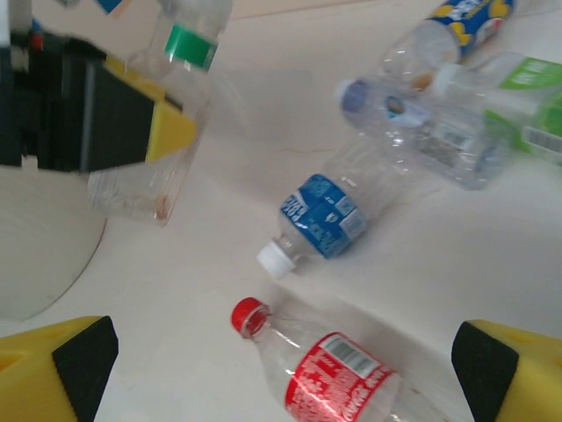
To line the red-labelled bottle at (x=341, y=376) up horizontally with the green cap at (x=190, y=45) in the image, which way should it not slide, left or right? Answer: Right
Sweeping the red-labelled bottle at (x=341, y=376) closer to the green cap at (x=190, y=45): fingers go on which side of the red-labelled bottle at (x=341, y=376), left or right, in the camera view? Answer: Right
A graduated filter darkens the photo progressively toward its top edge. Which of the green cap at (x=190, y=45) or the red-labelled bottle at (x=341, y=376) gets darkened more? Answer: The green cap
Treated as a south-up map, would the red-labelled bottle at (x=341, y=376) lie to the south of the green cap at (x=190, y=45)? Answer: No
